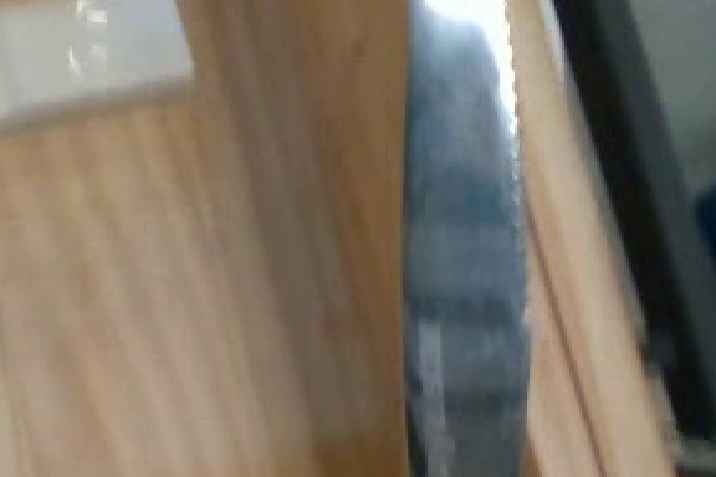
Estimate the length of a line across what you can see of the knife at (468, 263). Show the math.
Actual size ≈ 1.5 cm
Endpoints: (402, 265), (524, 262)
Apparent size = sqrt((524 - 402)^2 + (265 - 262)^2) = 122 px
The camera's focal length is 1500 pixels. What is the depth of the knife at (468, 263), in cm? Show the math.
Depth = focal length * actual size / apparent size = 1500 * 1.5 / 122 = 18.4 cm
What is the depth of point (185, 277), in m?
0.43
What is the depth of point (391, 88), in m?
0.38
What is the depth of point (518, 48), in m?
0.36
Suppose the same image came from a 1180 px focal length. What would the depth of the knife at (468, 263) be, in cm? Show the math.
Depth = focal length * actual size / apparent size = 1180 * 1.5 / 122 = 14.5 cm
